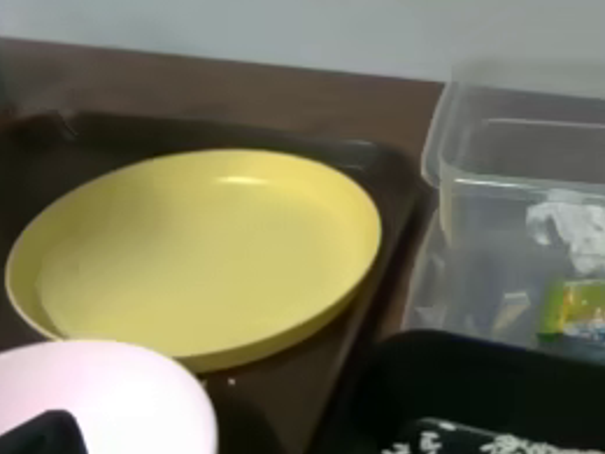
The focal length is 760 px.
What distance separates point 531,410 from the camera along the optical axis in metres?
0.292

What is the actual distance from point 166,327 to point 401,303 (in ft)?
0.365

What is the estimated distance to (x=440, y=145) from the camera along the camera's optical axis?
1.008 ft

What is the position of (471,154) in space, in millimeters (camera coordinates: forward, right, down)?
(364, 83, -36)

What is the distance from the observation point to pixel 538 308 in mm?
347

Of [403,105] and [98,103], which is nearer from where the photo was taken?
[403,105]

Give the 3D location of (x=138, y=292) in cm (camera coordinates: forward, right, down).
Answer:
(39.9, -7.9, 3.2)

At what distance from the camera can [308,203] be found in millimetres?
451

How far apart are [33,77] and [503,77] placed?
0.384 metres

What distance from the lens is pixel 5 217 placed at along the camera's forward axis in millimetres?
476

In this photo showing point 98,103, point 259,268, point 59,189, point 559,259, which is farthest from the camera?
point 98,103

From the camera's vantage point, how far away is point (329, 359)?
0.346 metres

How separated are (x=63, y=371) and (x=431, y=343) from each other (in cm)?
13.7

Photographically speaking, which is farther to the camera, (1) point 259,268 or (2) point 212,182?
(2) point 212,182

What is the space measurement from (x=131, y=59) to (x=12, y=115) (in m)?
0.121

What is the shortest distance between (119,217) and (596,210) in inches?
10.43

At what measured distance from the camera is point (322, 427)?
0.923 feet

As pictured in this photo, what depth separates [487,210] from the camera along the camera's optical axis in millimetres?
350

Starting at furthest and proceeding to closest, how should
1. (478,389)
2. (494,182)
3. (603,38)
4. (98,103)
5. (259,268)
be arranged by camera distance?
1. (98,103)
2. (603,38)
3. (259,268)
4. (494,182)
5. (478,389)

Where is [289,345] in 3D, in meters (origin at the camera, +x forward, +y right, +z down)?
(0.354, -0.004, 0.054)

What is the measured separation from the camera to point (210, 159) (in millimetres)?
478

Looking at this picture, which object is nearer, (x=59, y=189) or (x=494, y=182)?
(x=494, y=182)

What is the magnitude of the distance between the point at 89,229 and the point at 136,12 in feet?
1.002
